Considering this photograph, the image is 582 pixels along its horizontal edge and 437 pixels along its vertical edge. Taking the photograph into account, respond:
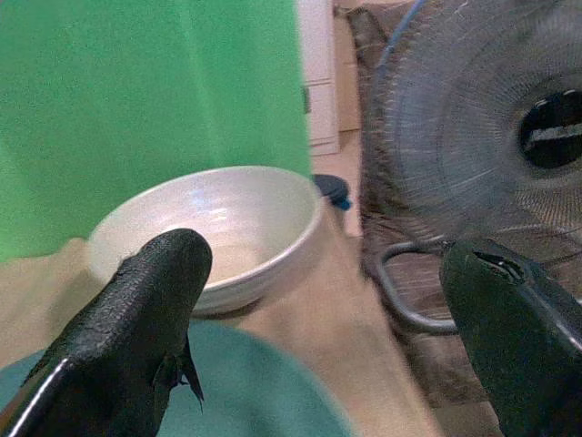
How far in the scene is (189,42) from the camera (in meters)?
0.28

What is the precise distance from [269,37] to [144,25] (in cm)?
9.3

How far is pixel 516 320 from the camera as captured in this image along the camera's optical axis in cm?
7.0

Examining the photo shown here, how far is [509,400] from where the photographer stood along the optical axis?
0.07 metres

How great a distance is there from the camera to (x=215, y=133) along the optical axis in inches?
12.03

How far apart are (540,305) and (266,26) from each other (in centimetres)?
27.6

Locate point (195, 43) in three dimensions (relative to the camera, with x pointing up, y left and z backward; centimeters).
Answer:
(13.3, 7.5, -27.9)

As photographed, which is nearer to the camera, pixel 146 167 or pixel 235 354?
pixel 235 354

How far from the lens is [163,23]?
27.2 centimetres

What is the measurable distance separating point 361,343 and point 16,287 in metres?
0.31

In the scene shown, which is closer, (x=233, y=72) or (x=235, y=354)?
(x=235, y=354)

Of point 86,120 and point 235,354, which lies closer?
point 235,354

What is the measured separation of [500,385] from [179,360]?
66 millimetres

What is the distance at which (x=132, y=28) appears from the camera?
272 millimetres

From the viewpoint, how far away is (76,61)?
0.911 ft

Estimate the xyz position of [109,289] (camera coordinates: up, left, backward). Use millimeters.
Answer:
(-13, 34, -67)

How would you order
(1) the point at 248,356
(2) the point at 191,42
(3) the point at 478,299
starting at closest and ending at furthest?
(3) the point at 478,299 < (1) the point at 248,356 < (2) the point at 191,42

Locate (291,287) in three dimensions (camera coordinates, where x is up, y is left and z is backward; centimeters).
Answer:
(-4.9, 0.2, -26.3)

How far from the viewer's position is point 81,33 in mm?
270

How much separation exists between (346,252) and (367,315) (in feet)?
0.21

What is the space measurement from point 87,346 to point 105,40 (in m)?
0.29

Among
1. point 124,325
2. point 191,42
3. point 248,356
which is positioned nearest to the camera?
point 124,325

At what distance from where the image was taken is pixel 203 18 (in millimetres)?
272
